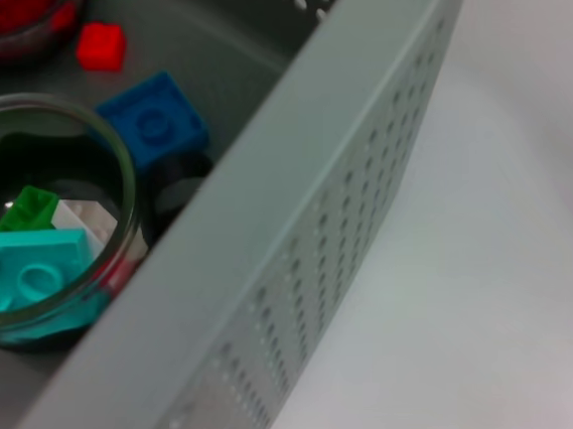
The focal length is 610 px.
The span of the red block at (102, 42) from edge to edge is 1.8 centimeters.
Taking depth into account, the red block at (102, 42) and the blue brick at (155, 120) are 4.6 centimeters apart.
The distance between the lens and the red block at (102, 42) is 24.7 centimeters.
